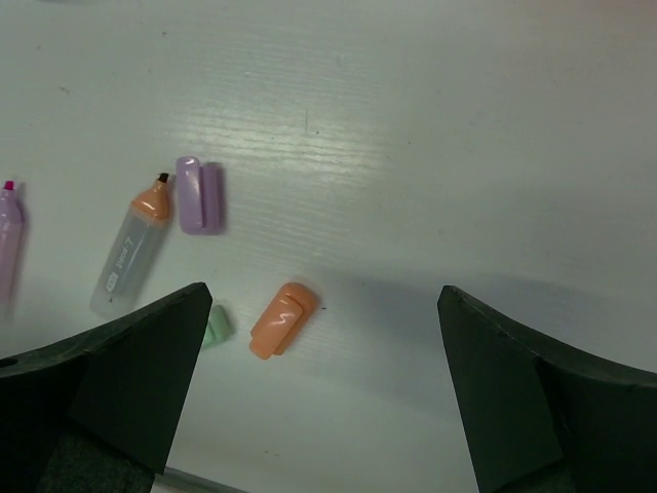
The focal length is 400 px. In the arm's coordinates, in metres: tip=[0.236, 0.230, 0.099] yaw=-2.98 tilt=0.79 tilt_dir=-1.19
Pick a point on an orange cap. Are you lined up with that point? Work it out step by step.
Orange cap: pixel (293, 305)
Spot straight below the gripper: (360, 262)
Offset right in the image ≈ -0.036 m
Offset up in the image ≈ -0.023 m
Image right, in the arm's axes = (cos(yaw), sin(yaw)) = (cos(-2.98), sin(-2.98)) = (-0.987, -0.161)
Image up, in the arm's axes = (-sin(yaw), cos(yaw)) = (0.161, -0.987)
Move = offset right · image right + offset up · image up = -0.036 · (-0.987, -0.161) + (-0.023) · (0.161, -0.987) = (0.032, 0.028) m
Goal = tip + move = (0.236, 0.230) + (0.032, 0.028) = (0.268, 0.258) m
Length of the move = √(0.032² + 0.028²) = 0.043 m
Lined up (within 0.02 m)? 0.043 ≥ 0.02, so no
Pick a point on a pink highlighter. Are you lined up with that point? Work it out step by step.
Pink highlighter: pixel (10, 210)
Spot straight below the gripper: (360, 262)
Offset right in the image ≈ -0.234 m
Offset up in the image ≈ 0.029 m
Image right, in the arm's axes = (cos(yaw), sin(yaw)) = (cos(-2.98), sin(-2.98)) = (-0.987, -0.161)
Image up, in the arm's axes = (-sin(yaw), cos(yaw)) = (0.161, -0.987)
Move = offset right · image right + offset up · image up = -0.234 · (-0.987, -0.161) + 0.029 · (0.161, -0.987) = (0.236, 0.009) m
Goal = tip + move = (0.236, 0.230) + (0.236, 0.009) = (0.472, 0.239) m
Length of the move = √(0.236² + 0.009²) = 0.236 m
Lined up (within 0.02 m)? 0.236 ≥ 0.02, so no
